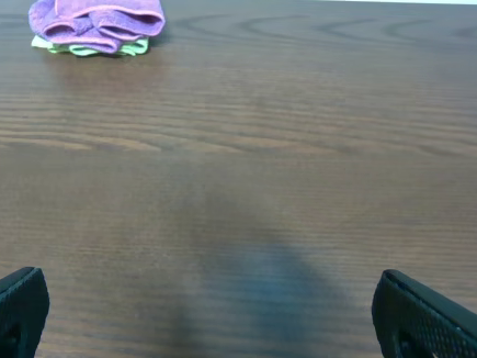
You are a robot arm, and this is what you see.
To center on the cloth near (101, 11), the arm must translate left.
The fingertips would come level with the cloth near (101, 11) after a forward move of 35.5 centimeters.
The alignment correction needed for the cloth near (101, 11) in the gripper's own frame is 11.8 centimeters to the left and 4.8 centimeters up.
